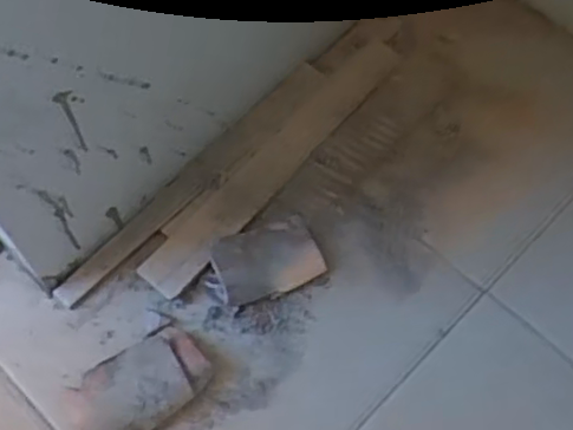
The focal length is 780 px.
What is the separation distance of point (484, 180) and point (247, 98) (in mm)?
203

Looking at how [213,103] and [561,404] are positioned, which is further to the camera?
[213,103]

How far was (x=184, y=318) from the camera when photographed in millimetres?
587

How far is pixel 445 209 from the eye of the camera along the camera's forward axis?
617 mm

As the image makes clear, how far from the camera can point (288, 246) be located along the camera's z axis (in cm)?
59.9

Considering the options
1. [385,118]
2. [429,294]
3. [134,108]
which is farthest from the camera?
[385,118]

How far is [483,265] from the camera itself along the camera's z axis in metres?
0.599

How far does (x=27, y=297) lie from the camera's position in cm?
60.2

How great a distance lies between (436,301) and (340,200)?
0.110 m

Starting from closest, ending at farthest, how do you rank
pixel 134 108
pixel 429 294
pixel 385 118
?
pixel 134 108
pixel 429 294
pixel 385 118

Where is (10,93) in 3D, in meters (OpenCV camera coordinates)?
(-0.152, -0.066, 0.430)

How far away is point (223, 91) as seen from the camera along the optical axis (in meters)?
0.614

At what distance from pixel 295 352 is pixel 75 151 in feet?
0.699

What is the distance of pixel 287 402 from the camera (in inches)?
22.06

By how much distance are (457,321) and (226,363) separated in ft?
0.571

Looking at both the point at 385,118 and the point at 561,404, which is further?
the point at 385,118

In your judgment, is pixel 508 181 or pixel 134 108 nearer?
pixel 134 108

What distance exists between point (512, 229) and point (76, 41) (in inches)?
13.93

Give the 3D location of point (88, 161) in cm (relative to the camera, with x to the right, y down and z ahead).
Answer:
(-13.4, -3.6, 52.9)

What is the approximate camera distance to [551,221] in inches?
24.25

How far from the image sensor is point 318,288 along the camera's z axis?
0.596m

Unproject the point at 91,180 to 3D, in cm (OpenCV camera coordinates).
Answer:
(-13.6, -2.4, 54.5)

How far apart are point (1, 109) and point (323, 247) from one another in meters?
0.270
